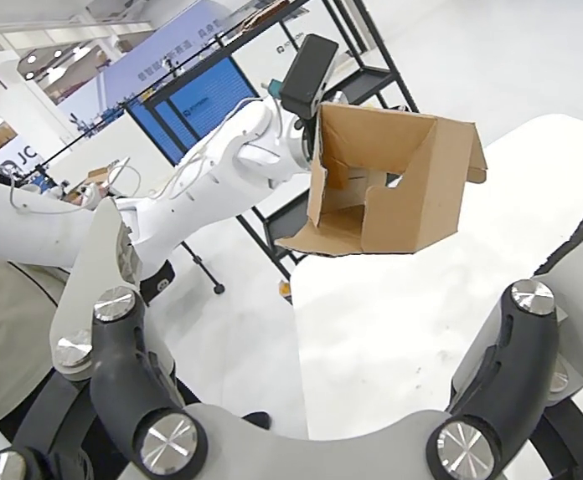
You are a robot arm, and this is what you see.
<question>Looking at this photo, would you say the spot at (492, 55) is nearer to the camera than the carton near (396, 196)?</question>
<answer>no</answer>
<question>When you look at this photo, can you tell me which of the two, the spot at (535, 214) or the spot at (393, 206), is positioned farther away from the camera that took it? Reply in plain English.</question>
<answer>the spot at (535, 214)</answer>
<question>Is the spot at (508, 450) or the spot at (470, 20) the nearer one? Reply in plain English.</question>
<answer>The spot at (508, 450), by the look of it.</answer>
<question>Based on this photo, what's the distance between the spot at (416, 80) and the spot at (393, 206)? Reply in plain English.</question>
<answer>Roughly 3.261 m in a straight line.</answer>
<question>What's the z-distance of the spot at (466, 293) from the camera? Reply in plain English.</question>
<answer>It's roughly 0.536 m from the lens.</answer>
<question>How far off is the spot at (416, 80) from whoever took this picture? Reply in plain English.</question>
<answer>The spot at (416, 80) sits about 3.098 m away.</answer>
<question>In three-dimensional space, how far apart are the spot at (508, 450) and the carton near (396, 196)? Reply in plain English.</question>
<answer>The distance is about 0.171 m.</answer>
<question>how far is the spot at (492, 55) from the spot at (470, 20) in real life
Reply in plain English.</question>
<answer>Roughly 1.140 m.</answer>
